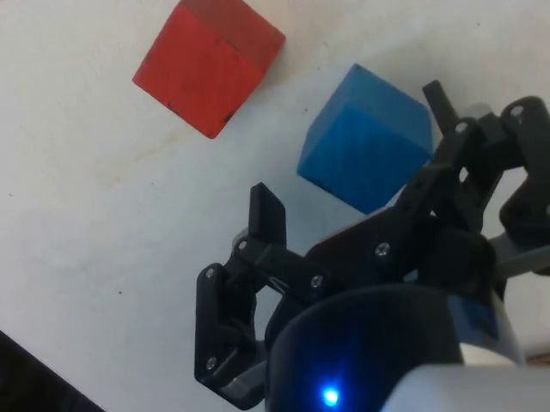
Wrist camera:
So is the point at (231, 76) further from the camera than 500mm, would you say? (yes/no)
No
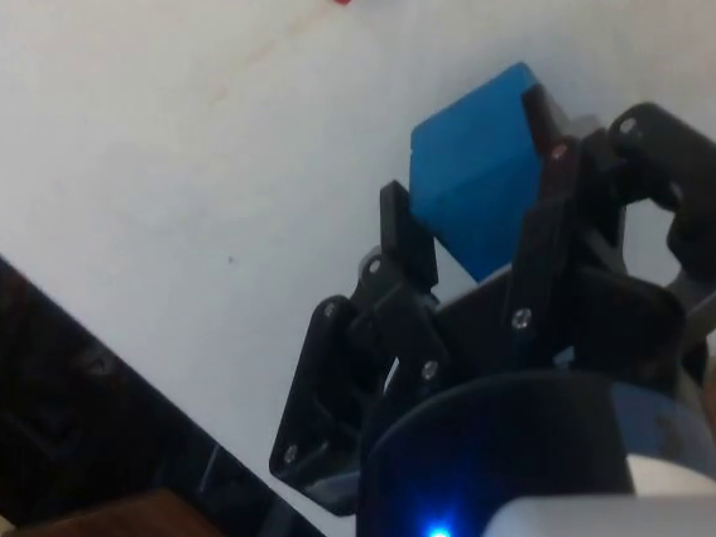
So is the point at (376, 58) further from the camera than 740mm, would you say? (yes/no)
No
